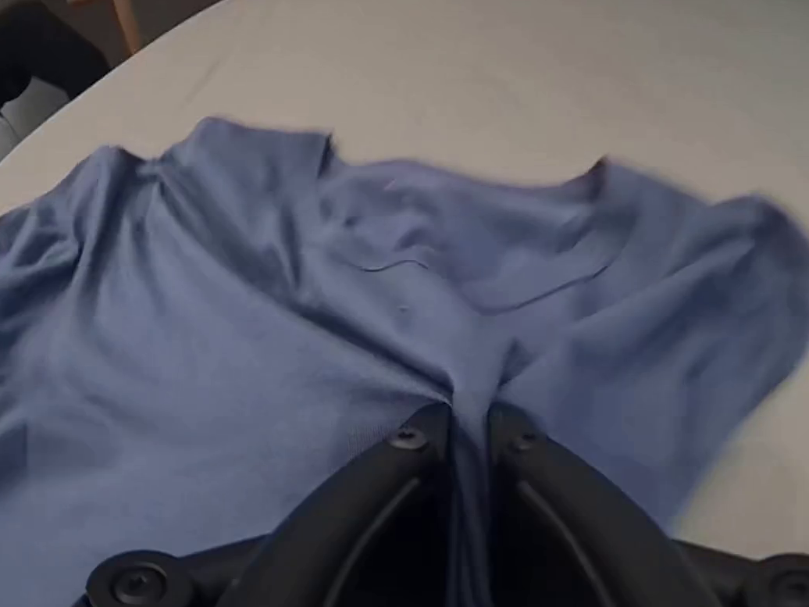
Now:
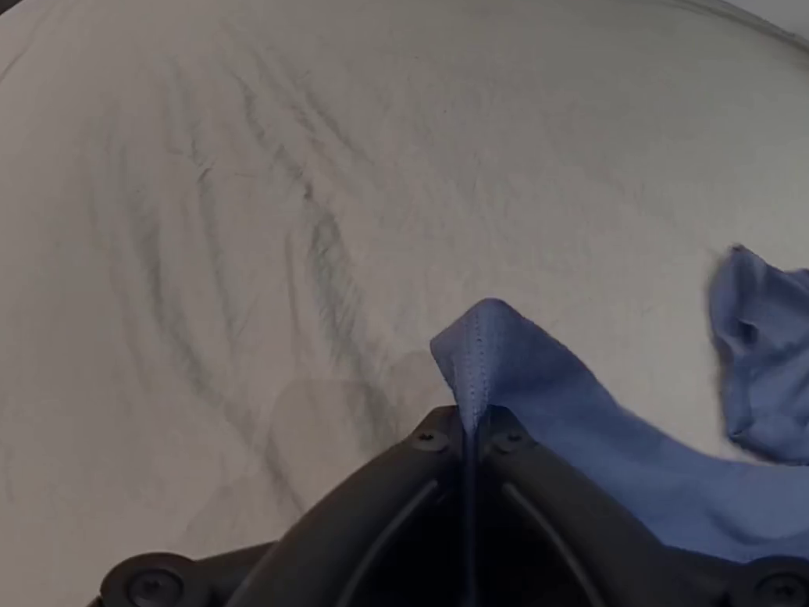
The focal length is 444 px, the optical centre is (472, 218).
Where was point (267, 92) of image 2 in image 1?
[594, 93]
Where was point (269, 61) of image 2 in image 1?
[567, 62]
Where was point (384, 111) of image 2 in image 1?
[727, 114]
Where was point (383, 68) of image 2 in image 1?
[690, 71]
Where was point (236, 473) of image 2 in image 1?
[800, 530]
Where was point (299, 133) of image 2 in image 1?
[666, 137]
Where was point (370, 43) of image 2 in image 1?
[656, 46]
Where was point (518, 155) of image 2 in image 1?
out of view
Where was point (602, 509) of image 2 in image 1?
on the gripper
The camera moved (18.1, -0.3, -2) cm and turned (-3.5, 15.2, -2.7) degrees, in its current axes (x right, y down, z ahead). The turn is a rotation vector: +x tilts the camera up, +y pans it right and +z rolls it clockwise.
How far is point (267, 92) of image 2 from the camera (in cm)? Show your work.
Same point in image 1: (594, 93)
Lens distortion: too large to triangulate
Depth ≈ 33.7 cm
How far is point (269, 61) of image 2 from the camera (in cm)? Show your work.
Same point in image 1: (567, 62)
Lens distortion: too large to triangulate
Depth ≈ 37.1 cm
